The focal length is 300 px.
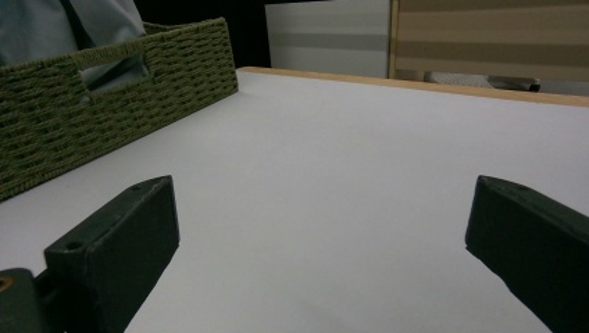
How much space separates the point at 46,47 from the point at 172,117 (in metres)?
0.16

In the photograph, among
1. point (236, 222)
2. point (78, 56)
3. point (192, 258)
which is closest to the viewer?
point (192, 258)

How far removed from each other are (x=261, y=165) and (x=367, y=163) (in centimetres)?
10.6

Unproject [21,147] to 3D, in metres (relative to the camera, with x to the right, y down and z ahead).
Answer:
(-0.285, -0.019, 0.314)

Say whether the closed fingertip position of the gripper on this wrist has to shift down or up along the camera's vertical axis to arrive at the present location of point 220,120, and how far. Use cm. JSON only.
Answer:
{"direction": "up", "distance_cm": 7.2}

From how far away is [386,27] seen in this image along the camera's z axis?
4.565 ft

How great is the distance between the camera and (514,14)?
3.571ft

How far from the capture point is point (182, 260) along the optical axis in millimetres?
216

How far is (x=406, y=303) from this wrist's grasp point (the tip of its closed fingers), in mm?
107

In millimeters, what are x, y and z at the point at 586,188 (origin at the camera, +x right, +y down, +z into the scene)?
(224, 17, 230)

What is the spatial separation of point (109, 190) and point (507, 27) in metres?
1.39

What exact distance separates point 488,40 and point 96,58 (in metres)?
1.35

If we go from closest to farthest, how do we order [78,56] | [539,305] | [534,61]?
1. [539,305]
2. [78,56]
3. [534,61]

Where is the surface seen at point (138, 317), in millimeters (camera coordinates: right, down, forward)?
(-94, 92, 182)

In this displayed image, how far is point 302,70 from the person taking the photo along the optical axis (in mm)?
1767

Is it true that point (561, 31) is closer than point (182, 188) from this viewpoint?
No

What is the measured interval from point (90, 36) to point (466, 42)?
1.34 m

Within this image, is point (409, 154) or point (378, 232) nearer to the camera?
point (378, 232)

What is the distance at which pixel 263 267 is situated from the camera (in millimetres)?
204

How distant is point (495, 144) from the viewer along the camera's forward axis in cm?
29.5

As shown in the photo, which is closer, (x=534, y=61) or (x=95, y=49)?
(x=95, y=49)

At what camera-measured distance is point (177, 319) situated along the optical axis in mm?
178

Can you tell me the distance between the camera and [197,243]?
0.751ft

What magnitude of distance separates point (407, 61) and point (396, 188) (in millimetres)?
1355

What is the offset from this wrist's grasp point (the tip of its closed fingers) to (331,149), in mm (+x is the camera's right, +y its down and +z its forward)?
(31, -25, 213)

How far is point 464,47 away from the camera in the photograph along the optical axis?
4.102 feet

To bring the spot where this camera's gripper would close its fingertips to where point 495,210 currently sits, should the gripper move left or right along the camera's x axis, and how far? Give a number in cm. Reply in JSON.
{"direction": "right", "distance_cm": 4.7}
